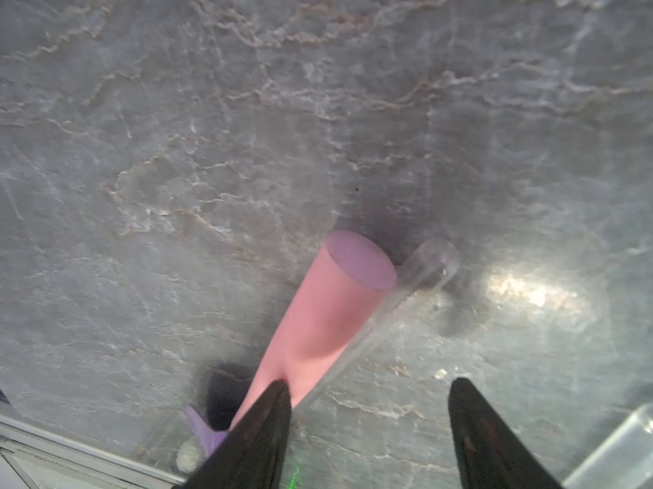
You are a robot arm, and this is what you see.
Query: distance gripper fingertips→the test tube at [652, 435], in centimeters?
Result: It measures 11.6 cm.
